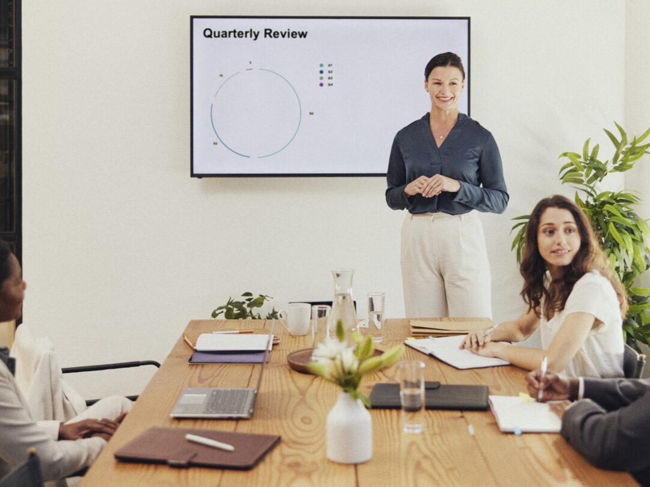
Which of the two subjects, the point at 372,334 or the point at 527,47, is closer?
the point at 372,334

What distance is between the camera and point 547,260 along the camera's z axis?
2.56 meters

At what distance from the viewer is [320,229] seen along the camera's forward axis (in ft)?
15.1

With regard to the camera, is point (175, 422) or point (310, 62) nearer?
point (175, 422)

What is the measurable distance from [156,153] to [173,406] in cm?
279

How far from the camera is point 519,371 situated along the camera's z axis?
7.50 ft

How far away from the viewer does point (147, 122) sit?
455 cm

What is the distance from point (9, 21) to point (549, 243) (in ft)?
11.4

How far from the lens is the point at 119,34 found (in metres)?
4.51

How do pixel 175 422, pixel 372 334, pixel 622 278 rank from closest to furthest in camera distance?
pixel 175 422, pixel 372 334, pixel 622 278

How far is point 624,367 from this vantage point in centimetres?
239

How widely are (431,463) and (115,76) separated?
11.6ft

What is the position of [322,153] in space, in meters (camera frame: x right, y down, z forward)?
(-0.01, -0.51, 4.50)

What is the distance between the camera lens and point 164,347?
467 cm

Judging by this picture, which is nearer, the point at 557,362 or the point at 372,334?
the point at 557,362

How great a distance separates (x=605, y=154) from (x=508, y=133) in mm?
570

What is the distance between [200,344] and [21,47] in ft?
8.87

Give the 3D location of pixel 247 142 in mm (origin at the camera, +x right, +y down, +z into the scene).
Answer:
(-436, -568, 4497)

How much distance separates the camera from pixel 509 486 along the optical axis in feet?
4.86

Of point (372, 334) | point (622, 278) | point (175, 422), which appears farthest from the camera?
point (622, 278)

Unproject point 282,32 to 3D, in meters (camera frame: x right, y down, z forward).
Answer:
(-0.23, -1.17, 4.44)

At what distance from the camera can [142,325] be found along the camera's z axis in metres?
4.65

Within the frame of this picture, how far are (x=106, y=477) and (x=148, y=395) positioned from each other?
1.81 feet
